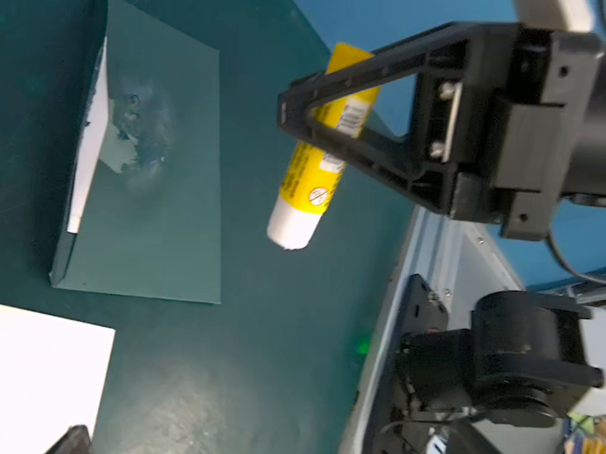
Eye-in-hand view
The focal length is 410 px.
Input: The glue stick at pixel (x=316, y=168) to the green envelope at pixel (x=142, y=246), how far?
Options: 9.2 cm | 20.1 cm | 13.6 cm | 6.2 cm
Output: 13.6 cm
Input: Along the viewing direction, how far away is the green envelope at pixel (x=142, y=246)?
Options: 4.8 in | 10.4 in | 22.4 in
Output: 10.4 in
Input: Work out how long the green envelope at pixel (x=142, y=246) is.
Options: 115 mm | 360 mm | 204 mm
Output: 204 mm
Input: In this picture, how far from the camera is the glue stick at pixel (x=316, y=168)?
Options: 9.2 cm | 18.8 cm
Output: 18.8 cm
